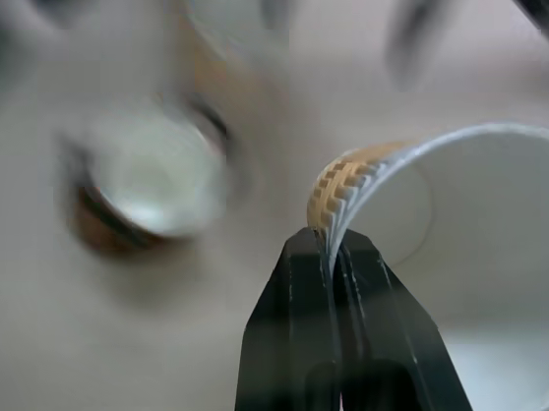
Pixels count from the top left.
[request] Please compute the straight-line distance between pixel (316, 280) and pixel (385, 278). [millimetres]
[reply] Approximately 12 millimeters.
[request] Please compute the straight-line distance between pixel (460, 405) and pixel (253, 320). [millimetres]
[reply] Approximately 34 millimeters.
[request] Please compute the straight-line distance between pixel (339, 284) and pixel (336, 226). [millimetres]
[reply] Approximately 12 millimeters.
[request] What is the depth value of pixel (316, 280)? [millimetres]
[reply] Approximately 68 millimeters.
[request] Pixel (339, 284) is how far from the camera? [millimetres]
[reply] Approximately 71 millimeters.
